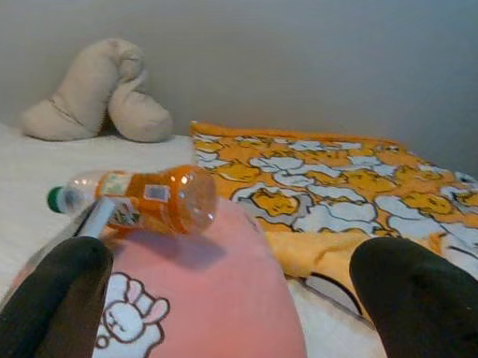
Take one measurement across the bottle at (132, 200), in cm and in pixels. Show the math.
Real span ≈ 4.7 cm
Edges: (132, 173), (132, 228)
Apparent span = 228 - 173 = 55 px
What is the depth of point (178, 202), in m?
0.29
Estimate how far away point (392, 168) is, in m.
1.03
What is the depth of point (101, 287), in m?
0.10
